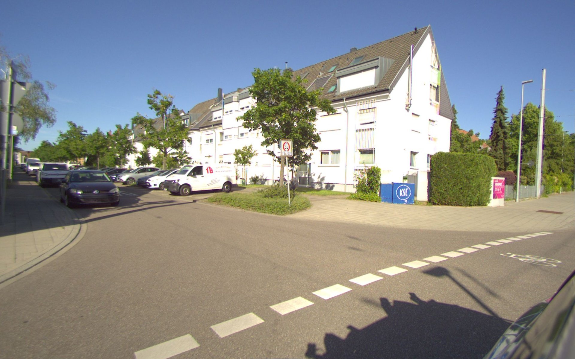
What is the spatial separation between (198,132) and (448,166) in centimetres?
3423

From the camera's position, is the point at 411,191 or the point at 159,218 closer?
the point at 159,218

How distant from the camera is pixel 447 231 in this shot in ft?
28.6

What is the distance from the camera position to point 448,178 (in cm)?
1501

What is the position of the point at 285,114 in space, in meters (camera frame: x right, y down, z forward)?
(0.09, -2.69, 13.53)

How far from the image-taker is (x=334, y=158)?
2388cm

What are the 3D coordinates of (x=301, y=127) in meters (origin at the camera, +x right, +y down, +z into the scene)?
(0.88, -2.27, 14.58)

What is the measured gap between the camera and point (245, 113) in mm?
15545

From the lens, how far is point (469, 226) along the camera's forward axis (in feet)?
31.7

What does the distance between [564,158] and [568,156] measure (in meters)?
0.94

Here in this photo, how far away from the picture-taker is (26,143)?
2706 cm

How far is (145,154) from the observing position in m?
45.4

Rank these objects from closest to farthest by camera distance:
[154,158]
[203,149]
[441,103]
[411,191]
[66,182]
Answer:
[66,182], [411,191], [441,103], [203,149], [154,158]

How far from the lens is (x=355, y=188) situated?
21963 millimetres

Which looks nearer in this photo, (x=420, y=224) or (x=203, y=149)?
(x=420, y=224)

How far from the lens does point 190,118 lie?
4371 cm

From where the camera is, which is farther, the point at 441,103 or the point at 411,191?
the point at 441,103

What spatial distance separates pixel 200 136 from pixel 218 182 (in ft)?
79.5

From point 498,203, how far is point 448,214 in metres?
7.28

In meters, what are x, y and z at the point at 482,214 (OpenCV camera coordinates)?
(8.46, 1.56, 12.66)

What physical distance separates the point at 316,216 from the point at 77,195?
886 cm

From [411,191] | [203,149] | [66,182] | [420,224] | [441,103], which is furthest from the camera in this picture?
[203,149]

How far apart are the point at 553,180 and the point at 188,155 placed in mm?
46747
